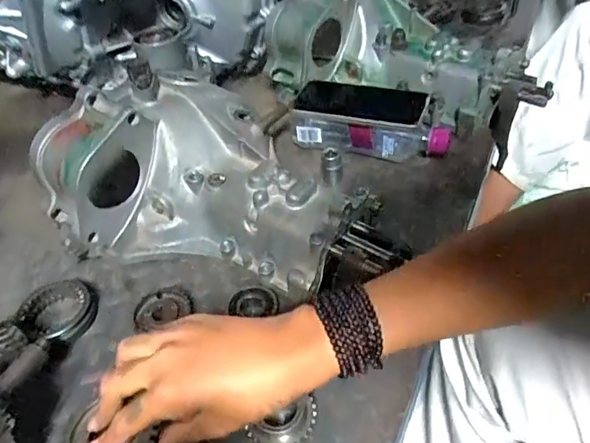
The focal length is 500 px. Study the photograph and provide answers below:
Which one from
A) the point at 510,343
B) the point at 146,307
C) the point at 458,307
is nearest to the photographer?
the point at 458,307

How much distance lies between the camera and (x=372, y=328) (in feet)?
1.13

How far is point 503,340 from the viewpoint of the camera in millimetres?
395

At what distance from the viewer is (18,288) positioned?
21.64 inches

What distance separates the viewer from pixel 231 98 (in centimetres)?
58.5

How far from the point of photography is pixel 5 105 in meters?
0.93

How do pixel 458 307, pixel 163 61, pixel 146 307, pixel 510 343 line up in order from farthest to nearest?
1. pixel 163 61
2. pixel 146 307
3. pixel 510 343
4. pixel 458 307

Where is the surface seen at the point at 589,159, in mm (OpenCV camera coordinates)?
(827, -174, 1407)

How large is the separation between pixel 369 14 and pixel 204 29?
0.23 metres

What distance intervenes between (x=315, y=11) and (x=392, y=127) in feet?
0.67

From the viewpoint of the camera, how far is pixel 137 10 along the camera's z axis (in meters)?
0.71

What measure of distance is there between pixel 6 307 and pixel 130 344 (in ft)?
0.84

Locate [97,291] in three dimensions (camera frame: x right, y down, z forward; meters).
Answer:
(-0.206, 0.073, 0.523)

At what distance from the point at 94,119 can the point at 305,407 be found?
1.103 ft

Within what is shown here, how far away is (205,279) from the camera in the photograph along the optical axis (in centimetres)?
53.4

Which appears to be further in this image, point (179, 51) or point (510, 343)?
point (179, 51)

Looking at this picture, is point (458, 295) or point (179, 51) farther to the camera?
point (179, 51)

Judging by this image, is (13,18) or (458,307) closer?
(458,307)

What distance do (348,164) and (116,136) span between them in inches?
11.12

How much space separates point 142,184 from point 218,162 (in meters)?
0.08

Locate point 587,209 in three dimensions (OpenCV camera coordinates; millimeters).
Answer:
(205, -9, 353)

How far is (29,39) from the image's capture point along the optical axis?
0.67 m

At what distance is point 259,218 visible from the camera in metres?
0.49
